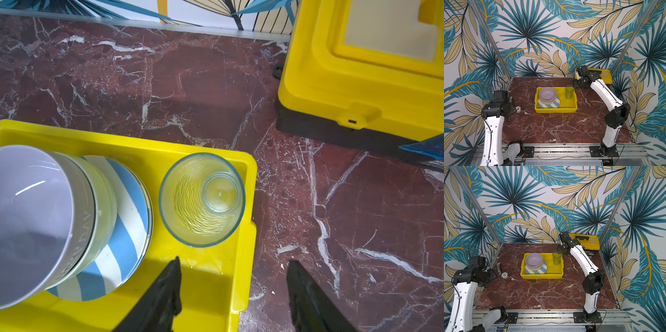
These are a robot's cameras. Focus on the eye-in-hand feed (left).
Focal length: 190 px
the pale green bowl located at (101, 209) lateral displacement = 15.4 cm to the left
the pale green bowl located at (101, 209) depth from viewpoint = 22.6 cm
